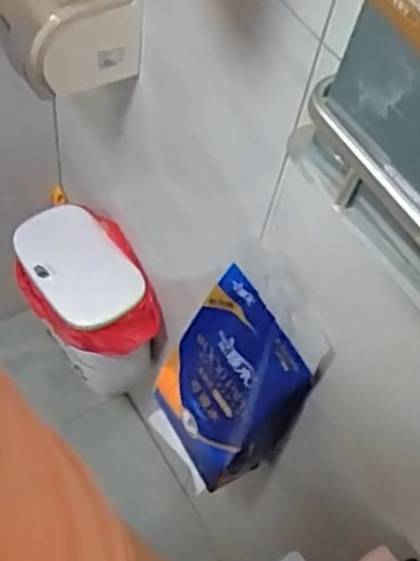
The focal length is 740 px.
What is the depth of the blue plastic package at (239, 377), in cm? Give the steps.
Endpoints: (307, 313), (195, 485)
True size ≈ 25.2 cm
Size in pixels = √((307 − 195)² + (485 − 313)²) = 205 px
Distance = focal length × true size ÷ size in pixels = 740 × 25.2 ÷ 205 = 91.0 cm
